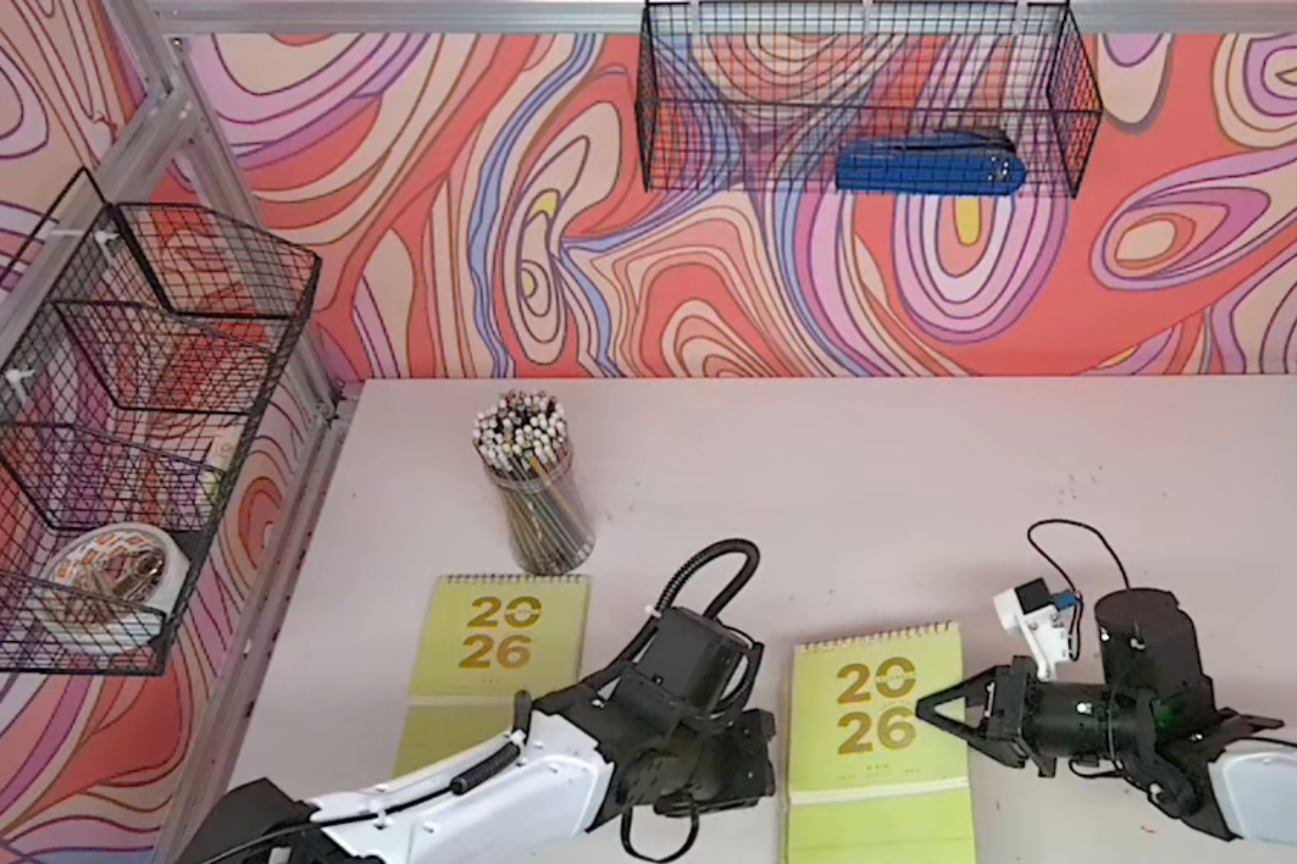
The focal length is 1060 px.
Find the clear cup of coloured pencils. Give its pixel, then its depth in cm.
(523, 444), 92.8 cm
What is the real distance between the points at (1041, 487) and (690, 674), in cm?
57.0
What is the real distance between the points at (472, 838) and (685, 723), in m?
0.24
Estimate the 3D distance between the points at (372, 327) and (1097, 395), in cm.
84.5
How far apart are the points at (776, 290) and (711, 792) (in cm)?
59.9
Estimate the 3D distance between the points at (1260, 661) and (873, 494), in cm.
41.0
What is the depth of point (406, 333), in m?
1.21
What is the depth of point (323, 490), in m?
1.15
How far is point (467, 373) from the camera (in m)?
1.25
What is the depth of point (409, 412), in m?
1.23
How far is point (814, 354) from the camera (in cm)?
124.5
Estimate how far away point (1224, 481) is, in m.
1.14
